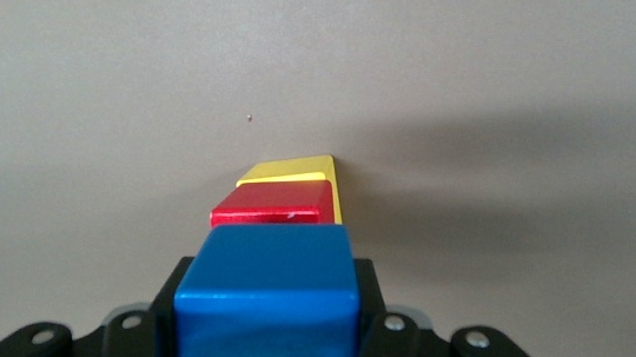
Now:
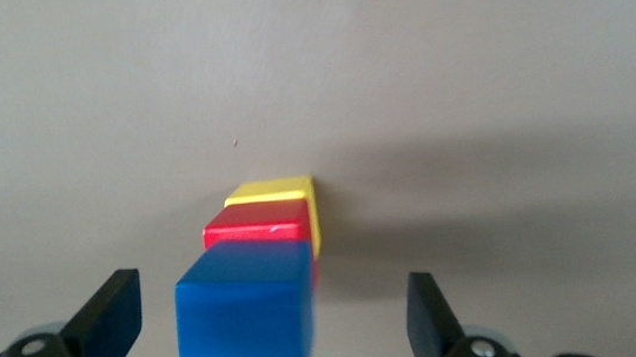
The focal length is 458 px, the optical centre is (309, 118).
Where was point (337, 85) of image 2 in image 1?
[361, 54]
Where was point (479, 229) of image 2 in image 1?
[519, 215]
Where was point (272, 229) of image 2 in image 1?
[290, 214]
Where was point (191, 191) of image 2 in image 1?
[201, 170]
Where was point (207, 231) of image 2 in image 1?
[215, 214]
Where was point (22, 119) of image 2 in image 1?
[23, 92]
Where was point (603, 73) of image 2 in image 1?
out of view
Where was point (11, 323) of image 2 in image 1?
[17, 305]
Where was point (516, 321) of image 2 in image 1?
[557, 317]
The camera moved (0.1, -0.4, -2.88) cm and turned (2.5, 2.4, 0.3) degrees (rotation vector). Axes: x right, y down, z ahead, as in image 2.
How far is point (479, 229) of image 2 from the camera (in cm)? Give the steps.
Match in image 1: (519, 215)
Lens distortion: small
With the camera's turn undone = (519, 215) rotated by (-2.5, -2.4, -0.3) degrees = (499, 233)
Parallax in x = 499 - 479 = 20 px
Pixels from centre = 499 - 309 = 190 px
Depth = (focal length * move right - pixels from centre * move ahead) / parallax = (458 * 0.1 - 190 * (-2.88)) / 20 = (45.8 - (-547.2)) / 20 = 593 / 20 = 29.6 cm
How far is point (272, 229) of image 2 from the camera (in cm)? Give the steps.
Match in image 1: (290, 214)
Lens distortion: small
With the camera's turn undone = (290, 214) rotated by (-2.5, -2.4, -0.3) degrees = (271, 236)
Parallax in y = 236 - 229 = 7 px, too small to triangulate
Depth ≈ 21.6 cm
